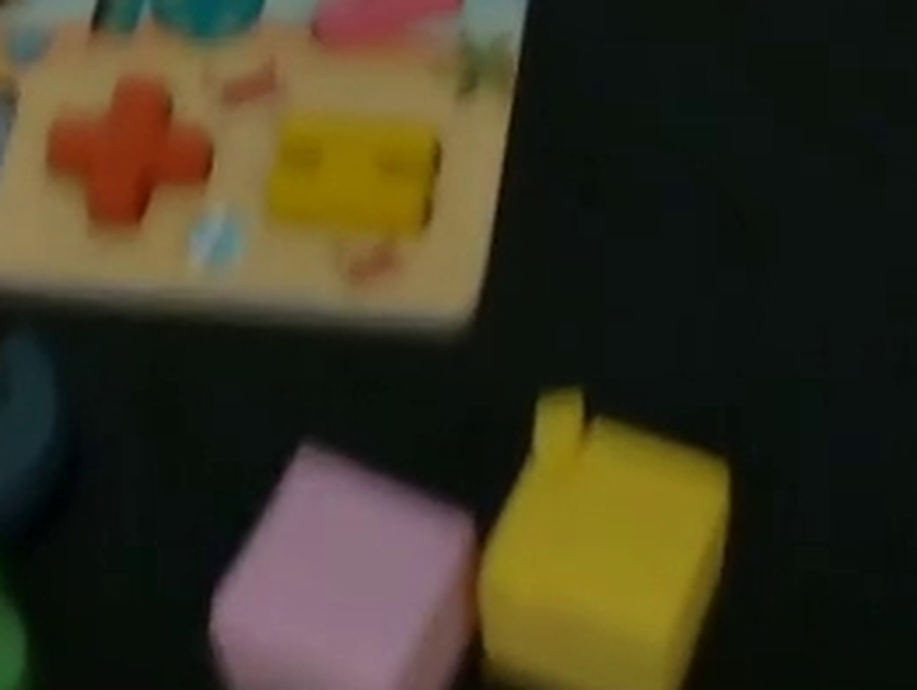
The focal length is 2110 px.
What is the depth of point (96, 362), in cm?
45.3
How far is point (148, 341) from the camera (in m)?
0.456
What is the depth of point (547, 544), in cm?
38.7
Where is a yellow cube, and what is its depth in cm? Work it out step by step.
Location: (603, 551)
Edge pixels: (499, 522), (708, 601)
Apparent size = sqrt((708 - 499)^2 + (601 - 522)^2) = 223 px
Physical size ≈ 4.2 cm
Depth = focal length * physical size / apparent size = 2110 * 4.2 / 223 = 39.7 cm
